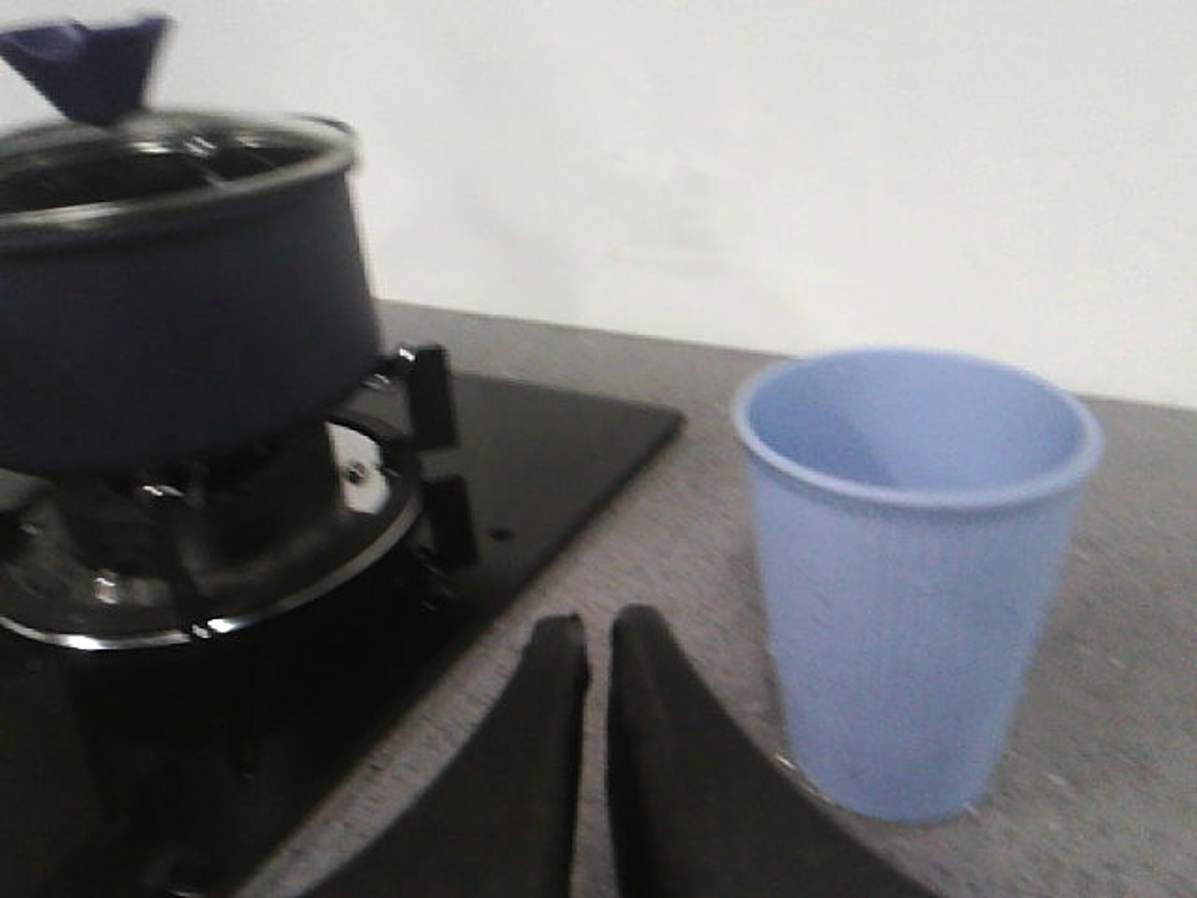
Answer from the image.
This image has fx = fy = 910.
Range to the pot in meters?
about 0.291 m
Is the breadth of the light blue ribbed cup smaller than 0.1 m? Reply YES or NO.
YES
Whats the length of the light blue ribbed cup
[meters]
about 0.120 m
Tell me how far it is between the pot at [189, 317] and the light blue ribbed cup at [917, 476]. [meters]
about 0.224 m
